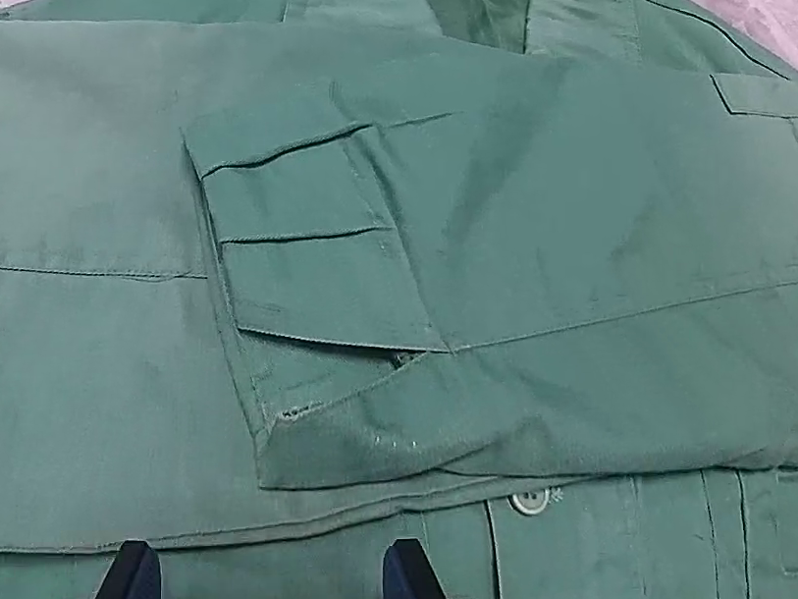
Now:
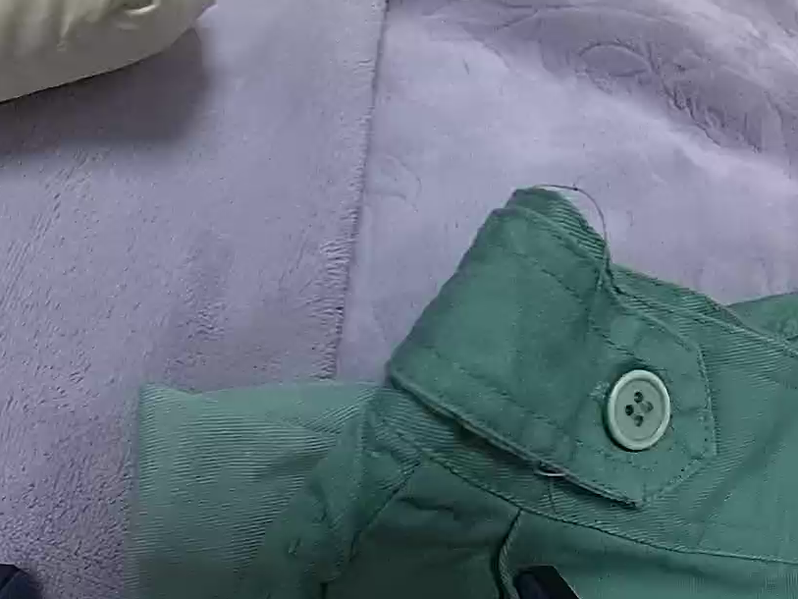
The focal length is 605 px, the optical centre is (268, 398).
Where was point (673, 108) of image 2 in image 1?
out of view
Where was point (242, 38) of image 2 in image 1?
out of view
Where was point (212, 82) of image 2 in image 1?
out of view
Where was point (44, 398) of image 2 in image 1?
out of view
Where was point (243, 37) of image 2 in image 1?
out of view
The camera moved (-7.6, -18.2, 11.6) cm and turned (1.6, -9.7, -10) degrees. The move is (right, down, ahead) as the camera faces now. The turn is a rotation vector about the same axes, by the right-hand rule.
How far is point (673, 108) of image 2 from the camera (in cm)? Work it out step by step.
Same point in image 1: out of view, so can't triangulate
Depth by eye: about 14.4 cm
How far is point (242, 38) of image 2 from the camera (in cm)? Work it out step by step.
Same point in image 1: out of view, so can't triangulate
Depth by eye: about 14.5 cm
